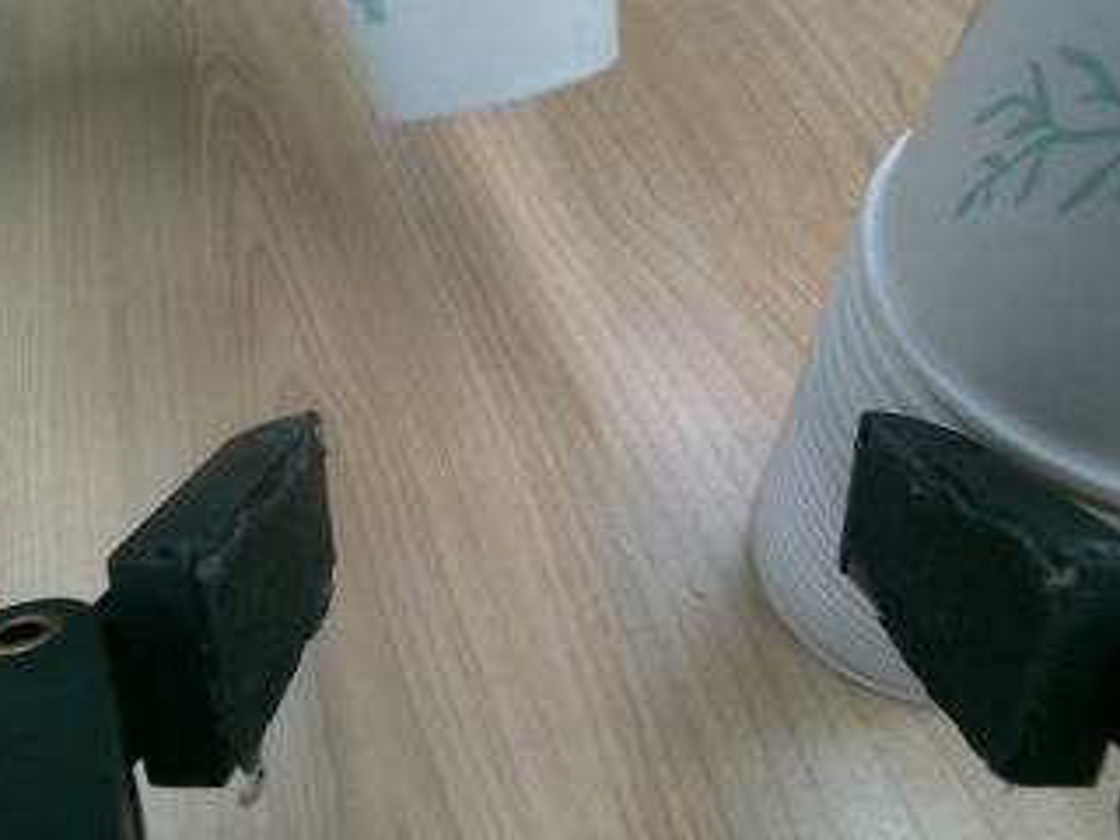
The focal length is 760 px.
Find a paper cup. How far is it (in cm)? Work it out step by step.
Location: (453, 54)
Edges: (358, 59), (614, 59)
Size in the image = 614 - 358 = 256 px
Physical size: about 5.1 cm
Distance = focal length * physical size / size in the image = 760 * 5.1 / 256 = 15.1 cm
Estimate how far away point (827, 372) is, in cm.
9.7
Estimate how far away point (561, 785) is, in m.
0.162
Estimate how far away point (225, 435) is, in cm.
21.7
